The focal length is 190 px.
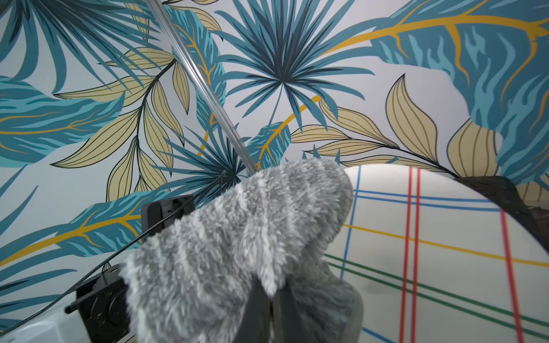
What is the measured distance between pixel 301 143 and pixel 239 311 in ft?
2.02

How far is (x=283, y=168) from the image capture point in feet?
0.33

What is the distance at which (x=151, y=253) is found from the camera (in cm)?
8.8

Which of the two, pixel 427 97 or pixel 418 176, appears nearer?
pixel 418 176

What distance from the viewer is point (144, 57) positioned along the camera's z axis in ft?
1.99

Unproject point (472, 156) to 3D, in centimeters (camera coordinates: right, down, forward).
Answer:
(47.1, -2.6, 44.6)

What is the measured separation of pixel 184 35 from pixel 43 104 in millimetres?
446

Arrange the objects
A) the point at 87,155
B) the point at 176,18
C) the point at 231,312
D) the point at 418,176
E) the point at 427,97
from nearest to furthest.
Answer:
the point at 231,312 → the point at 418,176 → the point at 427,97 → the point at 87,155 → the point at 176,18

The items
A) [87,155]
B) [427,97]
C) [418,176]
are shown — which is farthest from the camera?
[87,155]

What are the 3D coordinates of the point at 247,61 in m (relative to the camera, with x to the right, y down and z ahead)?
(-0.070, -0.317, 0.610)

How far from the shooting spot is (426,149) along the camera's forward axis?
487 millimetres

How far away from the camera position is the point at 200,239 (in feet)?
0.28

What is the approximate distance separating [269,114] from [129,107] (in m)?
0.42

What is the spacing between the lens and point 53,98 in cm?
44.5

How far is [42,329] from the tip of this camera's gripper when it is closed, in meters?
0.24

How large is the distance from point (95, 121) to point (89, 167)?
0.367 feet

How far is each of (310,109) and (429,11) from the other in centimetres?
30.9

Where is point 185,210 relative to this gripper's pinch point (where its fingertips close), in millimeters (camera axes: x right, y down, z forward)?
(-121, 5, 179)

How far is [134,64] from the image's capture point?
1.905 ft

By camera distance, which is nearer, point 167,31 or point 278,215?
point 278,215

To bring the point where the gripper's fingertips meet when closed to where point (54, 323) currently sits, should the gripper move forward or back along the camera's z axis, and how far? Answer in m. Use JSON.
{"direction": "forward", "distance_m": 0.082}

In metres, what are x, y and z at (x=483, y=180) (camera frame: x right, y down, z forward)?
(0.467, 0.025, 0.420)

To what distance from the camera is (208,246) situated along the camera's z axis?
85 mm

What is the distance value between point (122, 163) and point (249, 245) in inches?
23.25

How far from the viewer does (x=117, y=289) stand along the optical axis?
211 mm

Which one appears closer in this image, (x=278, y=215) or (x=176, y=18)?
(x=278, y=215)

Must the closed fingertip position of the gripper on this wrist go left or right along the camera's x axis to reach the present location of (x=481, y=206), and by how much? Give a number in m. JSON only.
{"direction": "right", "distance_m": 0.190}
